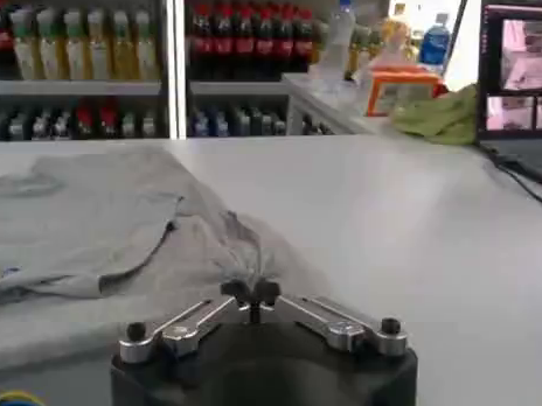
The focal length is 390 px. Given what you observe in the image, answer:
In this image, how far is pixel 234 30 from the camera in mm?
1274

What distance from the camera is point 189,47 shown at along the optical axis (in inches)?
47.89

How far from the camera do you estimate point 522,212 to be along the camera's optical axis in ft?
1.633

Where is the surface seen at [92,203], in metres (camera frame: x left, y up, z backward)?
(0.193, -0.001, -0.404)

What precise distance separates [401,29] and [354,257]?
85.6cm

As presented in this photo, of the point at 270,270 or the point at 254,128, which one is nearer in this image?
the point at 270,270

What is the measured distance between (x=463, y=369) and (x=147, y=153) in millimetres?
423

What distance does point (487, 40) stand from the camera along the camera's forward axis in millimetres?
686

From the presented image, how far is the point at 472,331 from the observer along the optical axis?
1.001 feet

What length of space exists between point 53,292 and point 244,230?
0.172 metres

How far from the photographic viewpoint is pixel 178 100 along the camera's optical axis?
3.935 feet

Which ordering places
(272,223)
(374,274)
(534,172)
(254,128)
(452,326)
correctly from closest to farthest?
(452,326), (374,274), (272,223), (534,172), (254,128)

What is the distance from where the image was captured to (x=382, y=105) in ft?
2.747

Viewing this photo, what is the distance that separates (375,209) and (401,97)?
461 millimetres

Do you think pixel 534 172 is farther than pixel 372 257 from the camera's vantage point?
Yes

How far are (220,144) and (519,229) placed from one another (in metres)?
0.410

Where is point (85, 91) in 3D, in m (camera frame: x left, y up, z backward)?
(0.588, 0.354, -1.184)

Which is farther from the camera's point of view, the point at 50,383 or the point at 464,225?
the point at 464,225

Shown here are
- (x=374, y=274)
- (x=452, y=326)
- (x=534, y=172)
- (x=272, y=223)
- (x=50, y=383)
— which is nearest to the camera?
(x=50, y=383)

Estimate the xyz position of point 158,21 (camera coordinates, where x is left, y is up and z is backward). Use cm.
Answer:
(35.6, 57.1, -119.3)

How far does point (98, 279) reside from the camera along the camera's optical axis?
11.49 inches

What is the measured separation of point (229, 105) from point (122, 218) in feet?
4.008

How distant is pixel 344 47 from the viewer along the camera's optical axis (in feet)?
3.220
